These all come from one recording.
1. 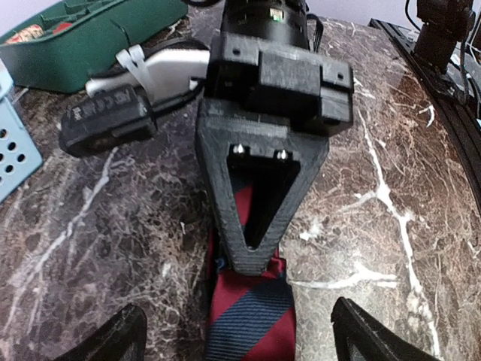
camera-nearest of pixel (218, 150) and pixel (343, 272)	Pixel (218, 150)
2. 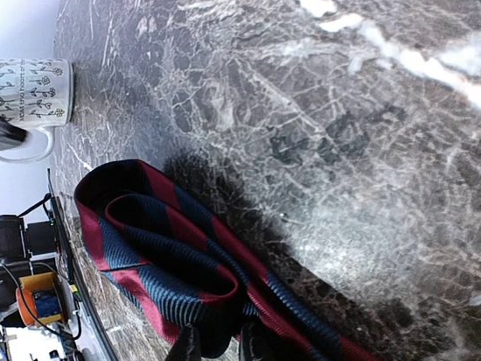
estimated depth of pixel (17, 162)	288 millimeters
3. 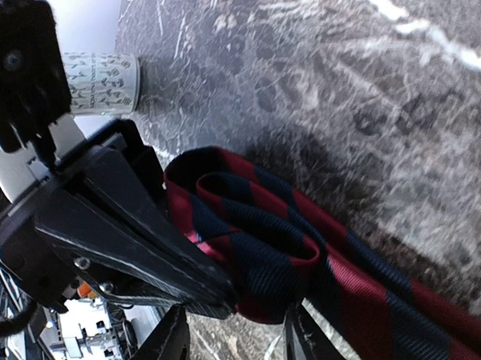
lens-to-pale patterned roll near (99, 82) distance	287 millimeters
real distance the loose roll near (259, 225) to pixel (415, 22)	92 millimeters
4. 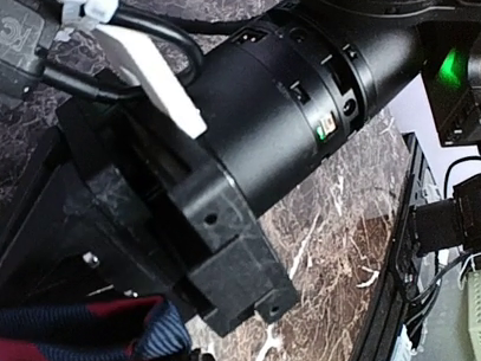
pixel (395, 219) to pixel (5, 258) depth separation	378 millimeters
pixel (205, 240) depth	90 millimeters
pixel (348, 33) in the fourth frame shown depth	122 millimeters
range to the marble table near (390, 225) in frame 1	159 millimeters
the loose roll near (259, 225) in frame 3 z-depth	106 millimeters
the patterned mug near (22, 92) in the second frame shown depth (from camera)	253 millimeters
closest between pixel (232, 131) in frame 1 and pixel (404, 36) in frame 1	Pixel (232, 131) in frame 1
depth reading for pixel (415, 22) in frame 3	64 millimeters
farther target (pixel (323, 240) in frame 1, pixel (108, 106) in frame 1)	Pixel (323, 240) in frame 1
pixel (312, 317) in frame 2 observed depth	75 millimeters
